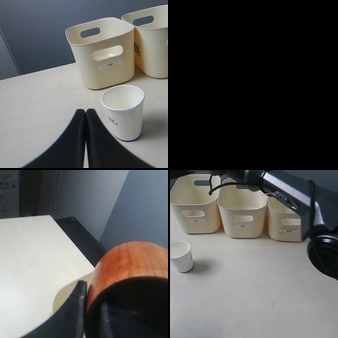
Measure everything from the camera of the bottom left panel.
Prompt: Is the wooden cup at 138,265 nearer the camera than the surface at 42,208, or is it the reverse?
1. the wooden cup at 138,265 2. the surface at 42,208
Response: 1

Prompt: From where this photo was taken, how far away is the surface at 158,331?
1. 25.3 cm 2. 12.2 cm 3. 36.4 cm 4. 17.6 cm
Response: 2

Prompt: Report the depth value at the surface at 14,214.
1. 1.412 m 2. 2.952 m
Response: 1

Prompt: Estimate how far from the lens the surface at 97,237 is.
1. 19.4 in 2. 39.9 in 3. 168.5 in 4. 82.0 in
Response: 2

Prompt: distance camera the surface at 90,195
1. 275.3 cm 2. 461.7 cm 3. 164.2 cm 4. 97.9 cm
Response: 4

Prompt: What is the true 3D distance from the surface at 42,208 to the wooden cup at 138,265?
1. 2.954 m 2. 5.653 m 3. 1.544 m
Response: 3

